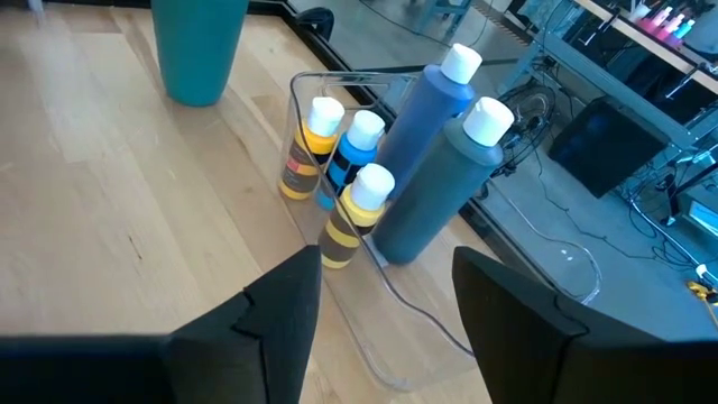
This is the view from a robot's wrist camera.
The z-distance from the camera to the point at [411, 321] is 31 cm.
The point at [290, 360] has a depth from the camera of 7 cm.
Looking at the point at [619, 201] and the point at [315, 351], the camera sits closer to the point at [315, 351].
The actual distance between the point at [619, 201] and the point at [191, 278] is close to 293 cm.
The camera is separated from the point at [43, 144] by 29 cm.
The camera sees the point at [191, 278] at a depth of 27 cm.
In camera coordinates, the point at [118, 212] has a depth of 28 cm.
The distance from the point at [290, 360] to the point at [43, 144] is 33 cm.
